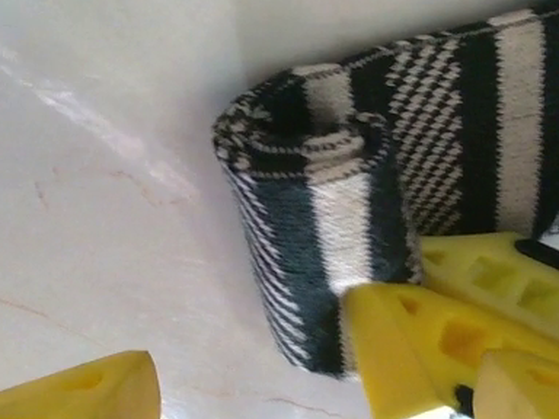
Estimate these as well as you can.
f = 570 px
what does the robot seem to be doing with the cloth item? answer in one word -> folding
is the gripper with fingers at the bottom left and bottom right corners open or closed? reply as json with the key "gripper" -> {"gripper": "open"}
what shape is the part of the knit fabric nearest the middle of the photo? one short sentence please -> it's roughly a rectangle with a rounded, curled-over top end.
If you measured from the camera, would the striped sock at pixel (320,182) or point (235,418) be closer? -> the striped sock at pixel (320,182)
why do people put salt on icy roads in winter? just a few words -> to melt the ice
